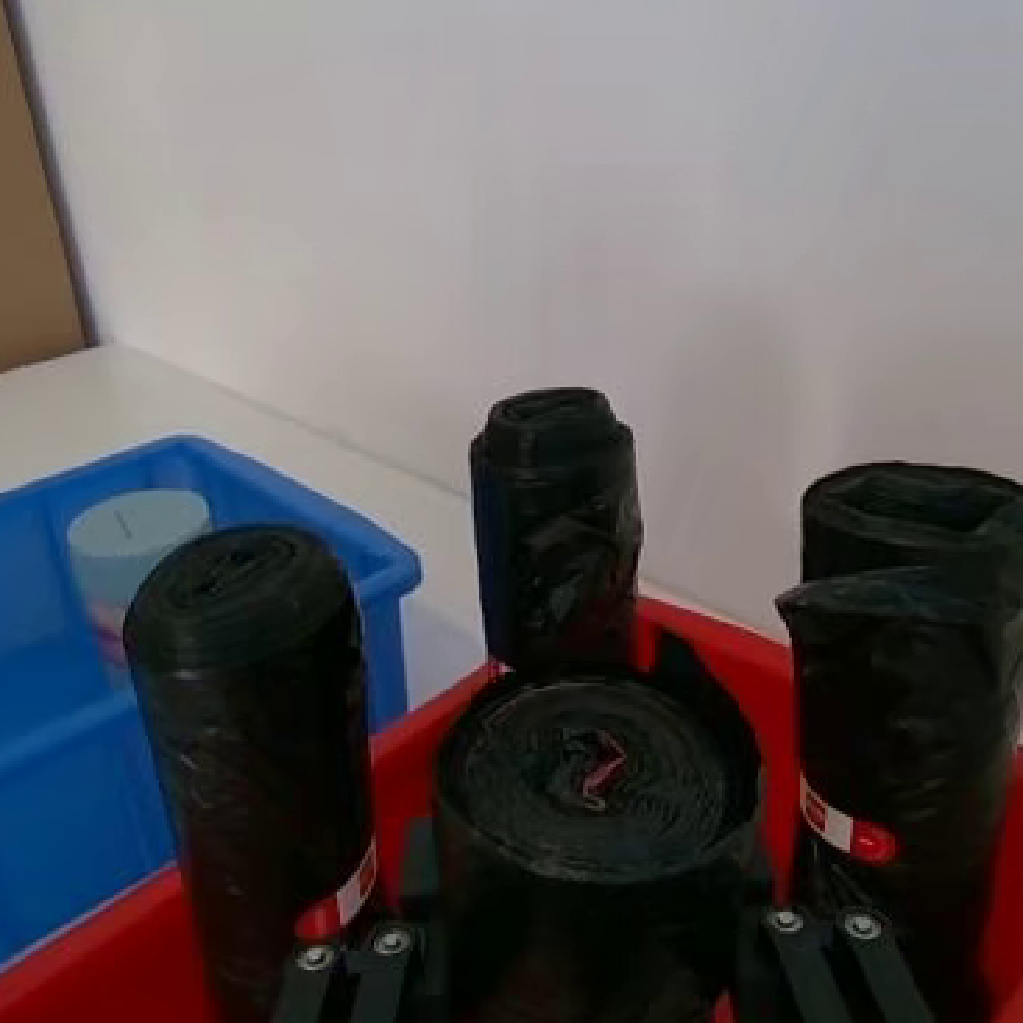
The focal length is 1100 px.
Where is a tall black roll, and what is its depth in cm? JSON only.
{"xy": [241, 628], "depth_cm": 19.0}
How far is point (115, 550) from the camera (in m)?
0.380
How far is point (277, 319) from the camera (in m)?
0.655
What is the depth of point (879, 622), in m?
0.208
